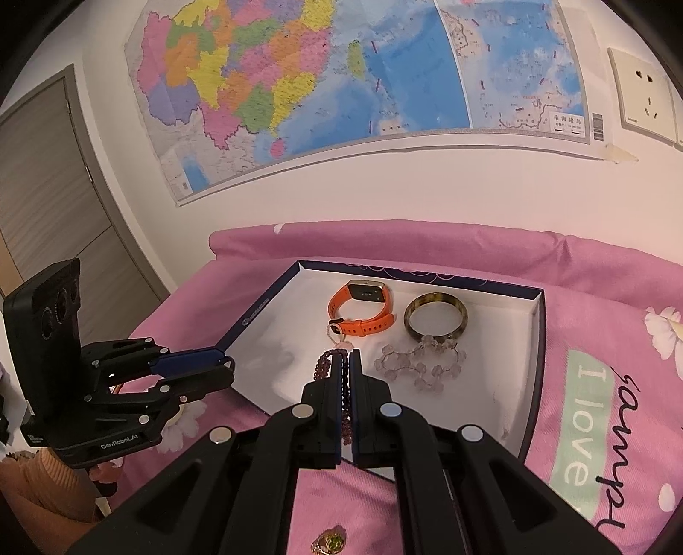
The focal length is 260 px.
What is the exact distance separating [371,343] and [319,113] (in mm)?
289

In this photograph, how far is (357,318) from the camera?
27.5 centimetres

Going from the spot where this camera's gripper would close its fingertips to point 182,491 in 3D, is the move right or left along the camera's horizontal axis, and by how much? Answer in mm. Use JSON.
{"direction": "left", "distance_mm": 43}

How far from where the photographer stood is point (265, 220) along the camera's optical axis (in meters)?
0.483

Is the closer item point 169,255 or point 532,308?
point 532,308

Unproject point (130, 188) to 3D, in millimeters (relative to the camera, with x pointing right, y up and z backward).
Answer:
(-969, 491, -826)

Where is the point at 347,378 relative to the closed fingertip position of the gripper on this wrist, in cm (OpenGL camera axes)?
(0.1, 0.3, 2.7)

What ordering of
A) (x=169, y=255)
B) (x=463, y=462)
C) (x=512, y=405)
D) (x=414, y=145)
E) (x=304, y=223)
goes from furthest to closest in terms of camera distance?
(x=169, y=255) → (x=304, y=223) → (x=414, y=145) → (x=512, y=405) → (x=463, y=462)

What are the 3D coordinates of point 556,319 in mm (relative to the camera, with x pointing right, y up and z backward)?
(198, -22, -184)

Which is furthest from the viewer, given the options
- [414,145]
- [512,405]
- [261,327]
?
[261,327]

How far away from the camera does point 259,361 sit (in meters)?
0.269

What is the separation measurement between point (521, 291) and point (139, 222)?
1.522 metres

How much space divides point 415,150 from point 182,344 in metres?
0.411

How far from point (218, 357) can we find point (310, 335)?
4.50 inches

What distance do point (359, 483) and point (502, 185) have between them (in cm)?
31.0

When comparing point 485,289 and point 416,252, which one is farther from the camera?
point 416,252

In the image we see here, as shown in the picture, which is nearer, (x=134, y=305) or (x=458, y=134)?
(x=458, y=134)

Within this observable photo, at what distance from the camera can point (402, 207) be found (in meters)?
0.317

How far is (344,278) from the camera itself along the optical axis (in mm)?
317

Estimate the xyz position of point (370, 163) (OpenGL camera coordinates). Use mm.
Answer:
(35, 167, -299)

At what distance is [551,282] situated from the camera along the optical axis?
0.231m

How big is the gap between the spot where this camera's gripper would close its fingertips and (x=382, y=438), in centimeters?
6.1

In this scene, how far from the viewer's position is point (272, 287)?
1.062ft

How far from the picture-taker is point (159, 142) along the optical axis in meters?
0.492

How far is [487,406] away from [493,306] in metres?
0.102

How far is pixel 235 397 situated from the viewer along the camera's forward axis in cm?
24.0

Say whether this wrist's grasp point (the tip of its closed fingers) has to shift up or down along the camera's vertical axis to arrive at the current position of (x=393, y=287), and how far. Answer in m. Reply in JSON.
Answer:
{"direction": "up", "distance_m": 0.046}
